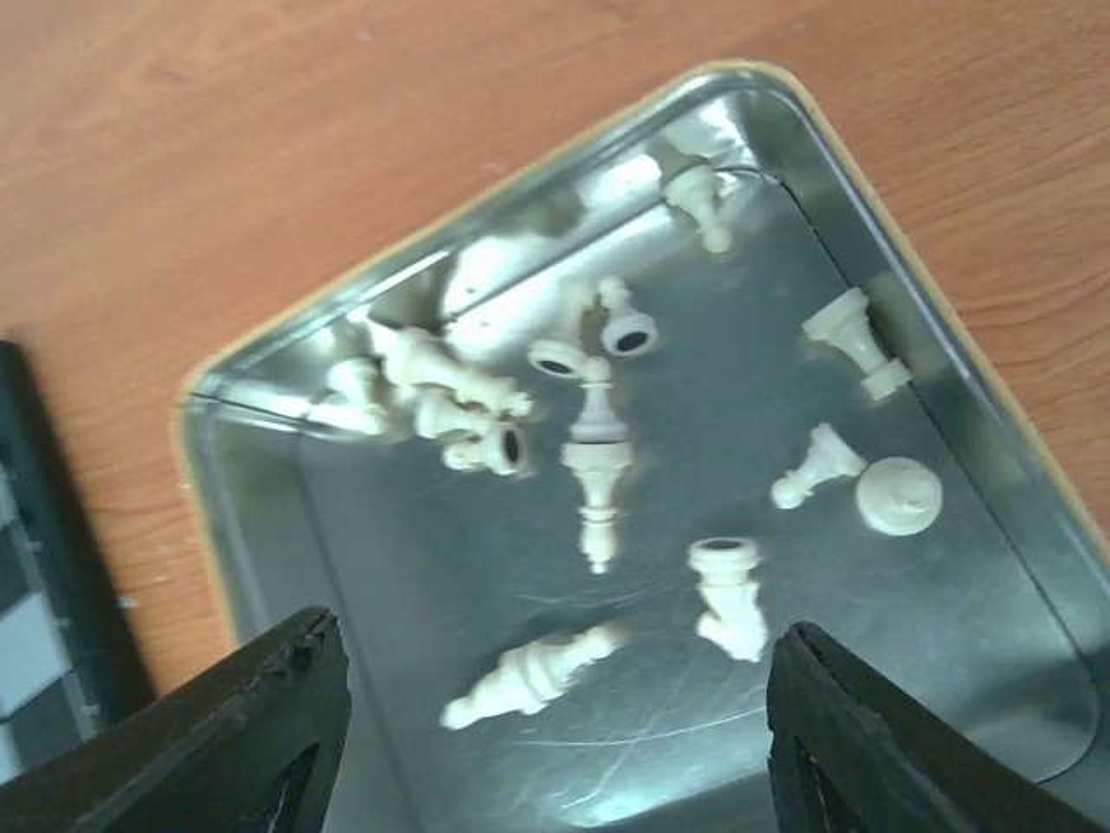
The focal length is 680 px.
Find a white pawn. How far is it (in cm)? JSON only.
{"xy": [538, 672], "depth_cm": 18.4}
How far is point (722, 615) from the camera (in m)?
0.18
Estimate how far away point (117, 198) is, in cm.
28.4
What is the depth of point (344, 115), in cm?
25.6
